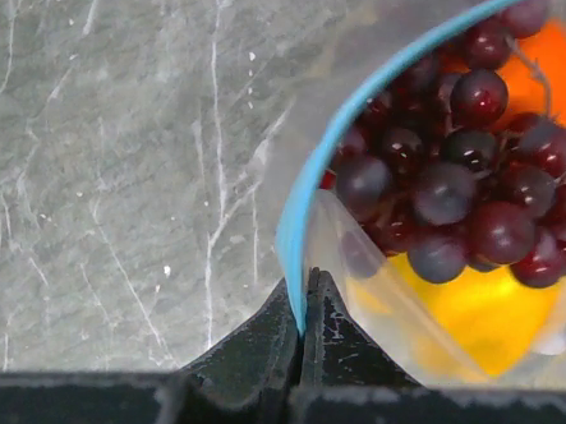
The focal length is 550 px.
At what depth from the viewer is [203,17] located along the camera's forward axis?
34.4 cm

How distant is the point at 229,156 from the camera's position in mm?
350

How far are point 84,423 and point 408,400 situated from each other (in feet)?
0.063

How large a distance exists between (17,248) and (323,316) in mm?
308

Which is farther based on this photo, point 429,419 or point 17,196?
point 17,196

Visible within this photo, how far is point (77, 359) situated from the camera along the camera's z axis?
365 millimetres

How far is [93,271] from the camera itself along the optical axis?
36.0cm

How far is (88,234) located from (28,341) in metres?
0.080

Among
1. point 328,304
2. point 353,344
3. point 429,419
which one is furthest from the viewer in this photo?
point 328,304

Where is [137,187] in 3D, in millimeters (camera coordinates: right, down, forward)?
(-90, -16, 354)

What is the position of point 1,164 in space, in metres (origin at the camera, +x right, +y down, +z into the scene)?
(-0.172, -0.030, 0.357)

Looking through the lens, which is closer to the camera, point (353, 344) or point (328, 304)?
point (353, 344)

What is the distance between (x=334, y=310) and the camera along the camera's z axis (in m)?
0.108

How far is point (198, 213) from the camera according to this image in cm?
35.4

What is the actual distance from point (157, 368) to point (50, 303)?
7.9 cm

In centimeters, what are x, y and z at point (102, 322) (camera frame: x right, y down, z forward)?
(-11.3, 7.0, 36.2)

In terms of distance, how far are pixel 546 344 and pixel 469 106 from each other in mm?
238

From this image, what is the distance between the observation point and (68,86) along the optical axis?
0.351m

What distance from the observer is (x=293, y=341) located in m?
0.095

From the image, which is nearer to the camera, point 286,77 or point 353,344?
point 353,344

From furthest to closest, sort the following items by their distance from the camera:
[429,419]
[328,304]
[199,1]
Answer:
[199,1]
[328,304]
[429,419]

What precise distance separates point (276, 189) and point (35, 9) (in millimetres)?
182

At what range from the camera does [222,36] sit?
13.57 inches
